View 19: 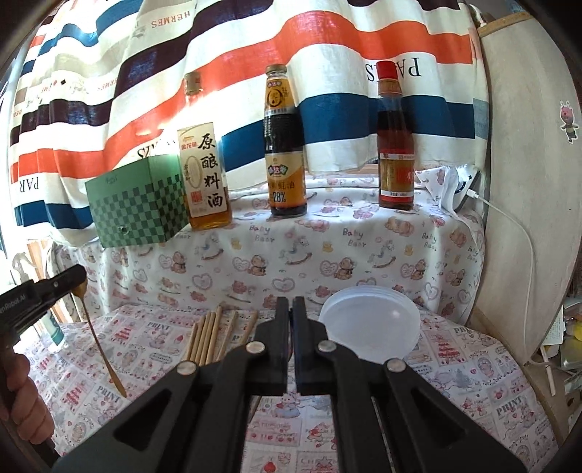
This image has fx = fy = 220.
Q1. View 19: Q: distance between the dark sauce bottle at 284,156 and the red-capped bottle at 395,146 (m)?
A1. I get 0.171 m.

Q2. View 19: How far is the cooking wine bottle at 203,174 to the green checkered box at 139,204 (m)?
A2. It comes to 0.111 m.

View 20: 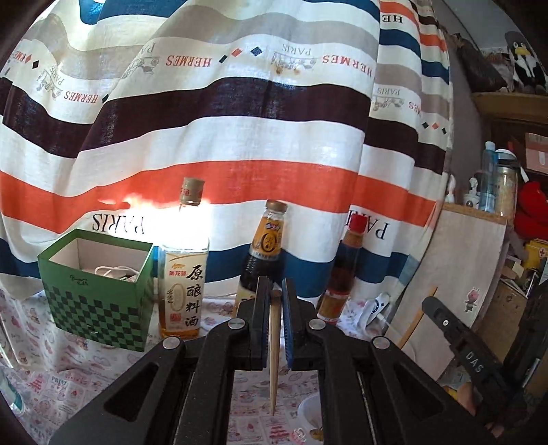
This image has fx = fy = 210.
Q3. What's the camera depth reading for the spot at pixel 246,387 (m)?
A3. Approximately 0.341 m.

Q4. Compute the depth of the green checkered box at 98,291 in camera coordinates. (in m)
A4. 0.186 m, roughly.

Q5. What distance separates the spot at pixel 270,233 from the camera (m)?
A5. Approximately 0.314 m.

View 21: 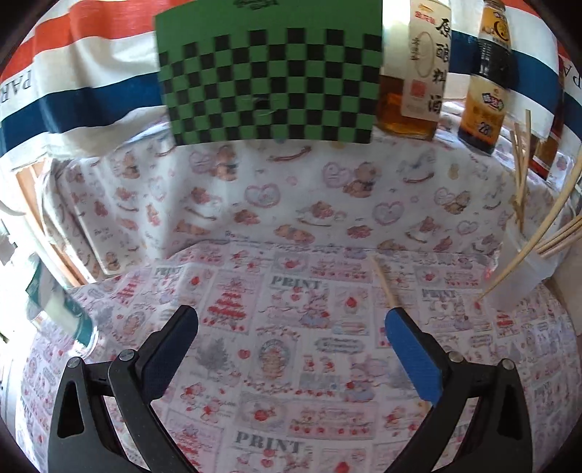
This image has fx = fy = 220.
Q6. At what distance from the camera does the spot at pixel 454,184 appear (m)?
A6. 0.190 m from the camera.

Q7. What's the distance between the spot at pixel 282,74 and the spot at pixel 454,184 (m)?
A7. Roughly 0.204 m in a straight line.

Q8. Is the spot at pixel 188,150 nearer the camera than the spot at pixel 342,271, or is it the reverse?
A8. the spot at pixel 188,150

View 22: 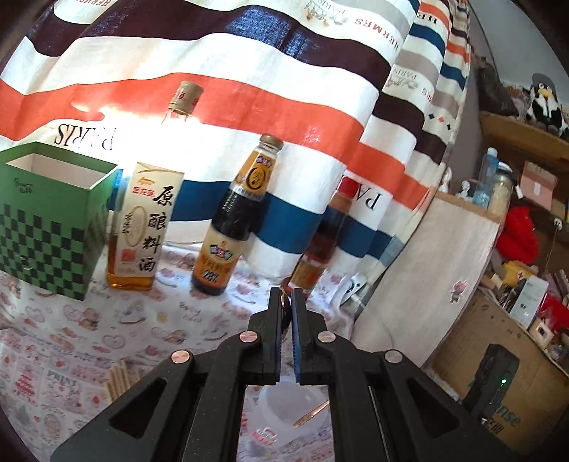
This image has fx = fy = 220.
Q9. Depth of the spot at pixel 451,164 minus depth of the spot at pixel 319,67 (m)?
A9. The gap is 0.131 m.

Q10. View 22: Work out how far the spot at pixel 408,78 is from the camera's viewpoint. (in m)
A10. It's 0.299 m away.

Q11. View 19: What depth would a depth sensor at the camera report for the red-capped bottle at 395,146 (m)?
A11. 0.288 m.

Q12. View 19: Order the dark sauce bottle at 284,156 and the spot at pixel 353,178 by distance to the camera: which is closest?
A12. The closer one is the dark sauce bottle at 284,156.

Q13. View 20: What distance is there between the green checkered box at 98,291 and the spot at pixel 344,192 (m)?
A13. Roughly 0.359 m.

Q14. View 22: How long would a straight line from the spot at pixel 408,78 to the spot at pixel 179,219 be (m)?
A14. 0.500 m or so.

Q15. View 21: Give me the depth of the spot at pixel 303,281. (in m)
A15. The spot at pixel 303,281 sits about 0.240 m away.

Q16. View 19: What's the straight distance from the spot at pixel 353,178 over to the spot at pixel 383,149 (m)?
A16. Around 0.105 m.

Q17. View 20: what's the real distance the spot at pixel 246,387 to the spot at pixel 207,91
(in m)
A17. Best guess: 0.537 m.

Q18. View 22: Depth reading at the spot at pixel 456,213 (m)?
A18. Close to 0.339 m.

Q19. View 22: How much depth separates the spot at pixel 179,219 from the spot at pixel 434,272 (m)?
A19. by 0.070 m

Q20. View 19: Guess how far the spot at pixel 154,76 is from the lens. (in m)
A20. The spot at pixel 154,76 sits about 0.264 m away.

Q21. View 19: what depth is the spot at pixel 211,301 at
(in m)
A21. Its depth is about 0.359 m.

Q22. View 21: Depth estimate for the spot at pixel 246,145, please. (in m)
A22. It's roughly 0.186 m from the lens.

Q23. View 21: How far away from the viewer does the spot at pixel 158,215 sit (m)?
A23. Roughly 0.245 m.

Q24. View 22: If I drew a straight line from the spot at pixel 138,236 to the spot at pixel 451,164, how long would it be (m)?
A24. Roughly 0.590 m in a straight line.

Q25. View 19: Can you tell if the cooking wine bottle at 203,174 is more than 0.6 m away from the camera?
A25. Nope.

